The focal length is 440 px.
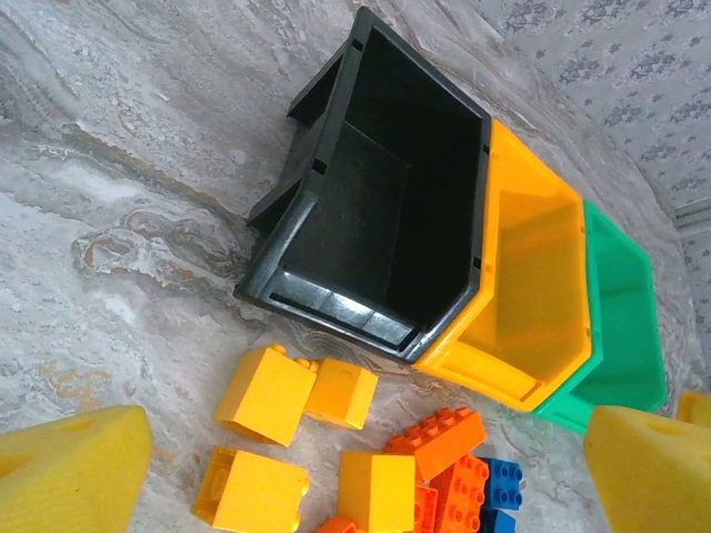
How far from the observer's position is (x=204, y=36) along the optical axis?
28.0 centimetres

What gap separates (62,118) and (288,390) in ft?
0.583

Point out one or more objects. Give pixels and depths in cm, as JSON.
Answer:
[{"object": "yellow-orange bricks", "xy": [267, 394], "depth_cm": 21.0}, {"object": "black bin", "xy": [378, 200], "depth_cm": 33.2}]

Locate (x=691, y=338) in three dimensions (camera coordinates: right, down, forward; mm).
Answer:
(501, 108, 653)

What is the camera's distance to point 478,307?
25.6cm

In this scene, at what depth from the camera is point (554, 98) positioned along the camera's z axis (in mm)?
585

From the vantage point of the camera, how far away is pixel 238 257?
0.254 m

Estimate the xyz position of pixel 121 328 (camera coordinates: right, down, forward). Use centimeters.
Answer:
(-11.5, 2.9, 20.8)

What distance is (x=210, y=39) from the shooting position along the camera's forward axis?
0.924 ft

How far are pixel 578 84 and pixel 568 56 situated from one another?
53 millimetres

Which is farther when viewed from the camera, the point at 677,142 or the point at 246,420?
the point at 677,142

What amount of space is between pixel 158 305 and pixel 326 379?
9.7cm

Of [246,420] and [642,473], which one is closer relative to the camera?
[642,473]

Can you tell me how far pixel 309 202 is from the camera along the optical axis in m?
0.200

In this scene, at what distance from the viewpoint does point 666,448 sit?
0.070m

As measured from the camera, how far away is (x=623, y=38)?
52.6cm

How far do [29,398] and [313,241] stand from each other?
16.7 cm

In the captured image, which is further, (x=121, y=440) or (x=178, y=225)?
(x=178, y=225)
